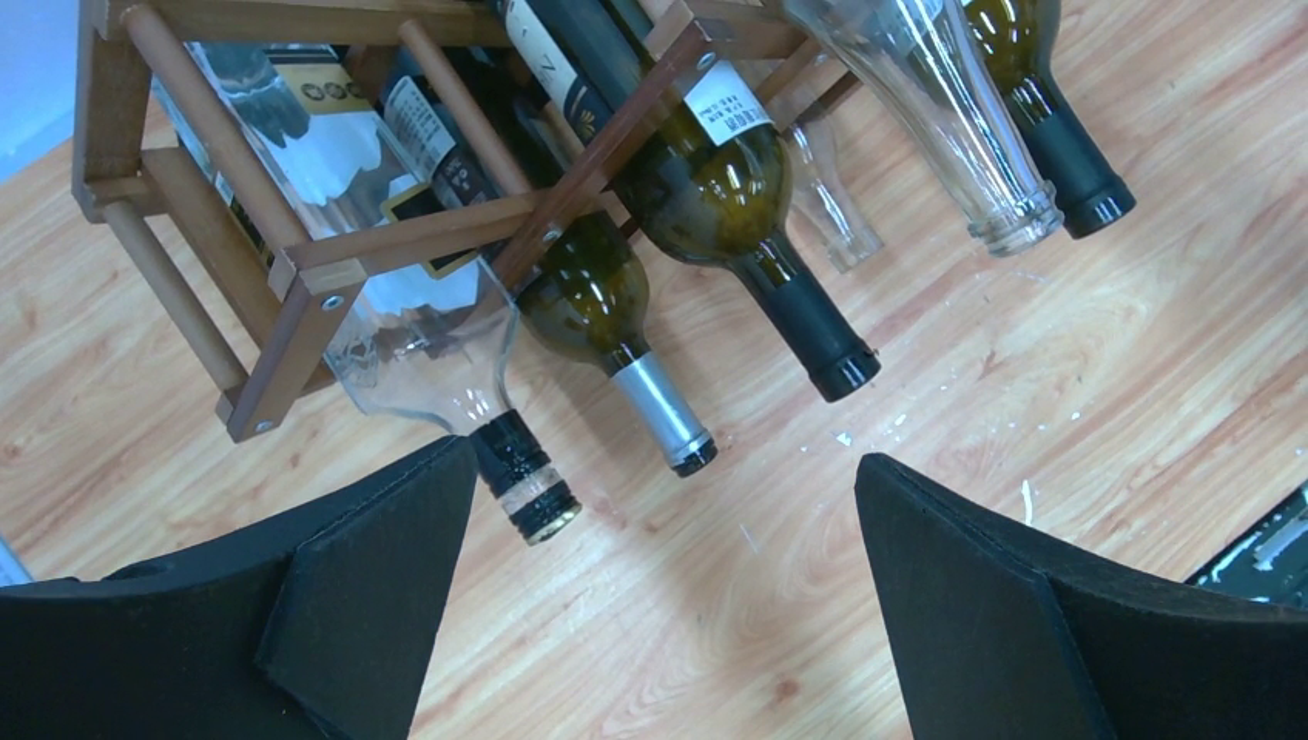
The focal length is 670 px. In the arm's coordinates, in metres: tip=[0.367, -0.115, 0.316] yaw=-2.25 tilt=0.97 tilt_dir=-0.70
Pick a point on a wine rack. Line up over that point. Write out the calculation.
Wine rack: pixel (133, 184)
Where the gripper would land: (656, 449)
Error right in the picture ≈ -0.229 m
Error up in the picture ≈ 0.112 m
Picture right, in the arm's axes = (cos(yaw), sin(yaw)) = (cos(-2.25), sin(-2.25)) = (-0.628, -0.778)
Picture up, in the arm's axes = (-sin(yaw), cos(yaw)) = (0.778, -0.628)
Move = error right · picture right + error up · picture up = -0.229 · (-0.628, -0.778) + 0.112 · (0.778, -0.628) = (0.231, 0.108) m
Target = tip + move = (0.367, -0.115) + (0.231, 0.108) = (0.598, -0.007) m
Distance to move = √(0.231² + 0.108²) = 0.255 m
Lined up to begin with (within 0.02 m)? 0.255 ≥ 0.02, so no
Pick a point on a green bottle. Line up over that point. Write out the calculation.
Green bottle: pixel (1083, 181)
Where the gripper would land: (656, 449)
Error right in the picture ≈ 0.192 m
Error up in the picture ≈ 0.125 m
Picture right, in the arm's axes = (cos(yaw), sin(yaw)) = (cos(-2.25), sin(-2.25)) = (-0.628, -0.778)
Picture up, in the arm's axes = (-sin(yaw), cos(yaw)) = (0.778, -0.628)
Move = error right · picture right + error up · picture up = 0.192 · (-0.628, -0.778) + 0.125 · (0.778, -0.628) = (-0.023, -0.228) m
Target = tip + move = (0.367, -0.115) + (-0.023, -0.228) = (0.344, -0.343) m
Distance to move = √((-0.023)² + (-0.228)²) = 0.229 m
Lined up to begin with (within 0.02 m)? 0.229 ≥ 0.02, so no
